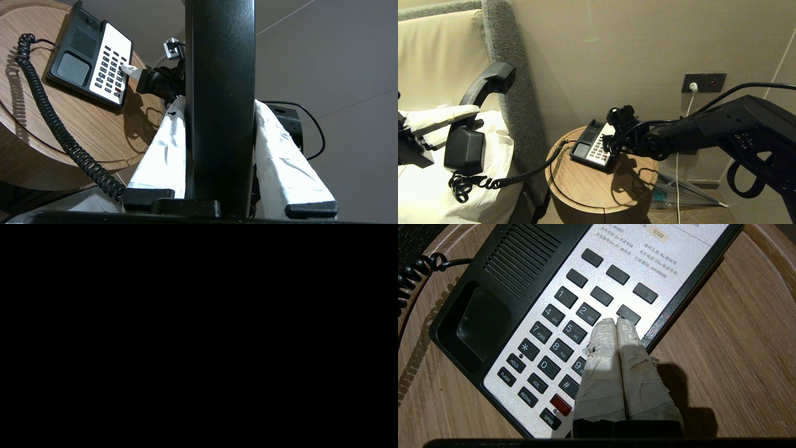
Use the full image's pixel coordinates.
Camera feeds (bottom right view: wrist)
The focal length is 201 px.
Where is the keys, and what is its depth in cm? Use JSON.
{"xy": [572, 333], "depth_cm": 13.8}
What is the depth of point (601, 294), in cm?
13.5
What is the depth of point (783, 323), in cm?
15.5
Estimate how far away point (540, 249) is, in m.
0.151
